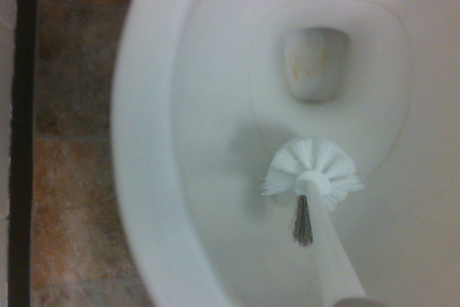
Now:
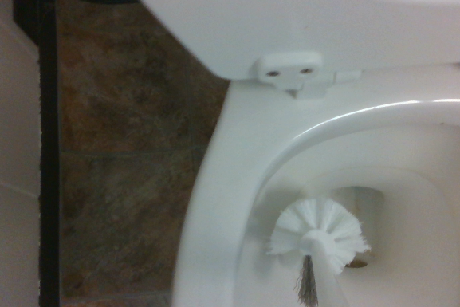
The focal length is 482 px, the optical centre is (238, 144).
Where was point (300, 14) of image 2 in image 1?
out of view
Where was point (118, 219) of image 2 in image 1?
[93, 69]
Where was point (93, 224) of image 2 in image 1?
[69, 71]
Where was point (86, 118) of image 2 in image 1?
out of view
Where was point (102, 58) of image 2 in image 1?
out of view
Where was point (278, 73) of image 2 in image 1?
out of view
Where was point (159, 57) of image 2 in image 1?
out of view
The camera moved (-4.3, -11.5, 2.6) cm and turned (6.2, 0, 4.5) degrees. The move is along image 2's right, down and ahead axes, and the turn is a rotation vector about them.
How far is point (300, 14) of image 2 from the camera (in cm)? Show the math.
In image 1: out of view, so can't triangulate
Depth by eye: about 23.1 cm
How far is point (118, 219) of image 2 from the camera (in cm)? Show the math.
In image 1: (93, 69)
Lens distortion: small
Without the rotation = (93, 69) rotated by (-6.2, 0, -4.5) degrees = (91, 133)
Shift in y = 133 - 219 = -86 px
Pixels from centre = 133 - 144 = -11 px
Depth = (focal length * move down - pixels from centre * move ahead) / shift = (482 * (-11.5) - (-11) * 2.6) / (-86) = (-5543 - (-28.6)) / (-86) = -5514.4 / (-86) = 64.1 cm
